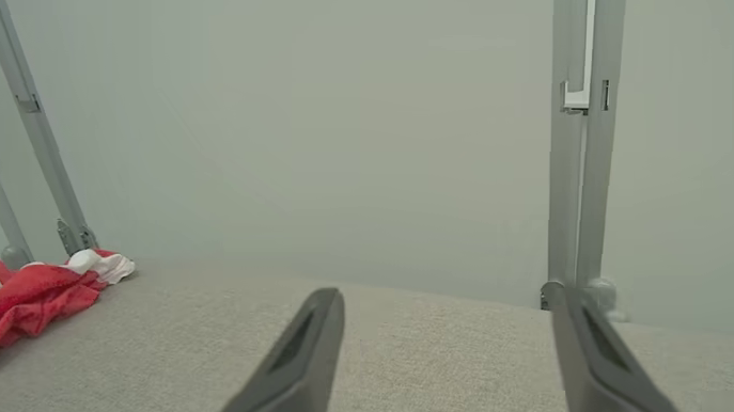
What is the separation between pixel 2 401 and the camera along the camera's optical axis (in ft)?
1.268

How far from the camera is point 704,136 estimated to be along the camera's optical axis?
1.849 ft

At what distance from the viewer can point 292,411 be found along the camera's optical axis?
83 millimetres

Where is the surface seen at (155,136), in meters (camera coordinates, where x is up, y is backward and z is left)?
(0.118, -0.977, 0.363)

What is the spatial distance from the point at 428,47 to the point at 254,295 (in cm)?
38.2

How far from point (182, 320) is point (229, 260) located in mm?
549

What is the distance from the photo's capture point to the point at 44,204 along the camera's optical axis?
1.132 m

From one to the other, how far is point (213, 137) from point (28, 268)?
462 millimetres

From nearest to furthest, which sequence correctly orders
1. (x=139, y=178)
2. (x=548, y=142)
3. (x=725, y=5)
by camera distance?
(x=725, y=5)
(x=548, y=142)
(x=139, y=178)

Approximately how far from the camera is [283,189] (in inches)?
34.68

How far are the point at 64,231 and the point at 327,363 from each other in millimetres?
1267

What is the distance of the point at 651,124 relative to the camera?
58.9 cm

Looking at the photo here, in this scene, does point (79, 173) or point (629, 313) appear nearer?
point (629, 313)

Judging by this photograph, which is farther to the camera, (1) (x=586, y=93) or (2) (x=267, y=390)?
(1) (x=586, y=93)

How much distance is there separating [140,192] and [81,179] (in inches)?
6.35

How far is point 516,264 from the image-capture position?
72.1 centimetres

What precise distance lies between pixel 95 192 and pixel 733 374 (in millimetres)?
1135

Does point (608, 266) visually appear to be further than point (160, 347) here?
Yes

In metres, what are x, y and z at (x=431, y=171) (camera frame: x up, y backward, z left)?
(0.047, -0.738, -0.091)

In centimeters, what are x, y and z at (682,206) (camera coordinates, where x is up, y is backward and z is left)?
(0.1, -59.9, -38.0)

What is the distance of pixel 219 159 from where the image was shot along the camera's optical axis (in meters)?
0.925

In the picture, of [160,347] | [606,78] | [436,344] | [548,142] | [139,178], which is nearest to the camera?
[436,344]

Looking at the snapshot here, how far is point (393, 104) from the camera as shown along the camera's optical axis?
2.397 feet
